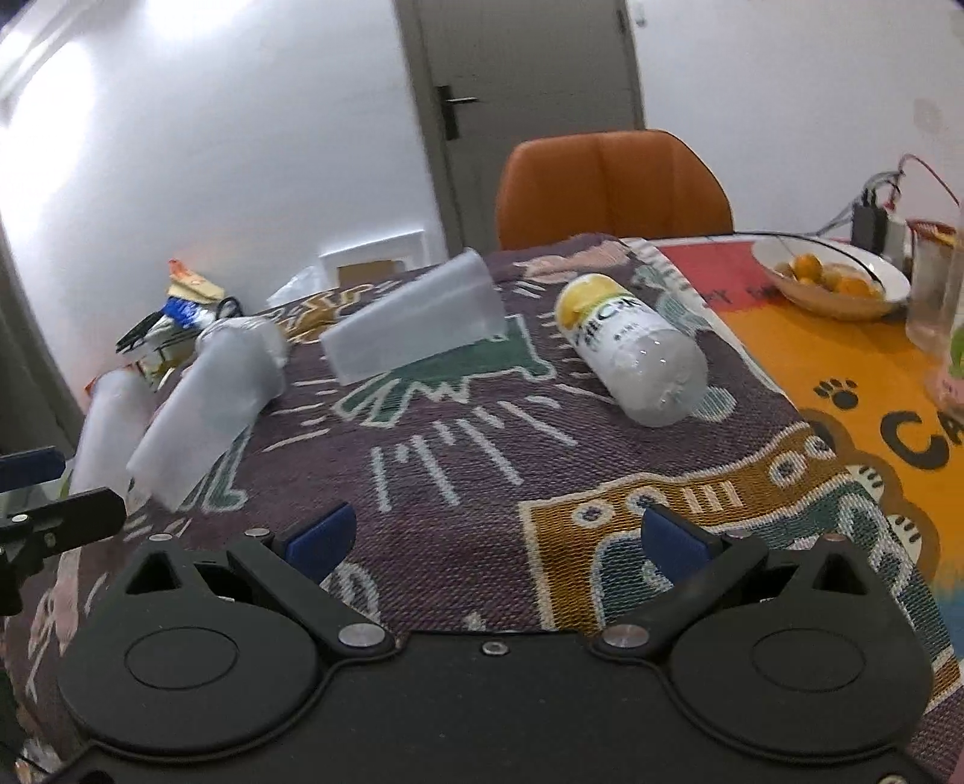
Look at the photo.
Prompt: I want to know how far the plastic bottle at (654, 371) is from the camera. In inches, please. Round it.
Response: It's roughly 10 in from the lens.

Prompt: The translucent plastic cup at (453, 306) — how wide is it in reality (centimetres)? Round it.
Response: Just about 6 cm.

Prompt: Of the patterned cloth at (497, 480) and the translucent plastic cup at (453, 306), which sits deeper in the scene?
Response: The translucent plastic cup is deeper.

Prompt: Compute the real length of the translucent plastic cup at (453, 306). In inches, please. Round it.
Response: It's 6 in long.

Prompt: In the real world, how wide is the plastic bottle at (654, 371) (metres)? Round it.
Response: I'd estimate 0.06 m.

